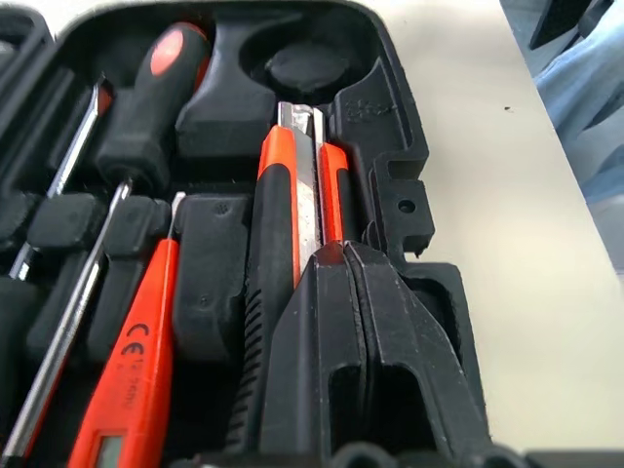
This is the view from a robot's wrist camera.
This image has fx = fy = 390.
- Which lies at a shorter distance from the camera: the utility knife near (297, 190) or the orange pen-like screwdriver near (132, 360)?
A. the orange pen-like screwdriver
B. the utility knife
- A
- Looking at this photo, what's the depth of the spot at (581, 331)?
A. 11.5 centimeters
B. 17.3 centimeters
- A
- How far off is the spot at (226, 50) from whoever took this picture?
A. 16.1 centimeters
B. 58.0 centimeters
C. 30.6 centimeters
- A
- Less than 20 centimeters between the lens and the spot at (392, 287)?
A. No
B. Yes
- B
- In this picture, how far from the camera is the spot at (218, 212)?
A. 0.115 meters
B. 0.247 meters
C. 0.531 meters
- A
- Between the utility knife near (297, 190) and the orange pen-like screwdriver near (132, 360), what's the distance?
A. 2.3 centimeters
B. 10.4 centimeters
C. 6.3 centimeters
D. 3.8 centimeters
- C
